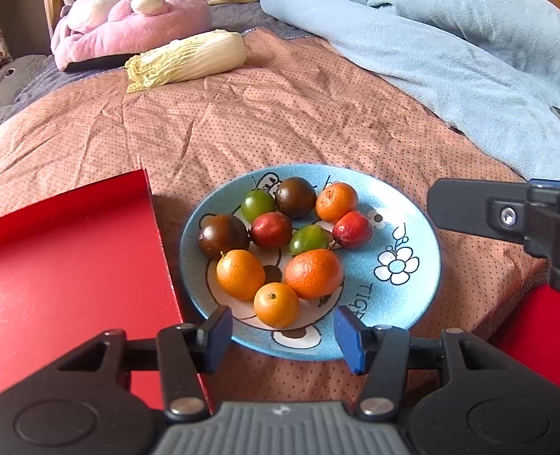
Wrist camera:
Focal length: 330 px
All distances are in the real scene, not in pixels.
measured distance the point at 474,148 to the point at 293,268: 33 centimetres
est. distance the point at 229,137 to the point at 471,25: 47 centimetres
the point at 474,148 camera range: 38 centimetres
measured depth of the point at 505,26: 37 centimetres
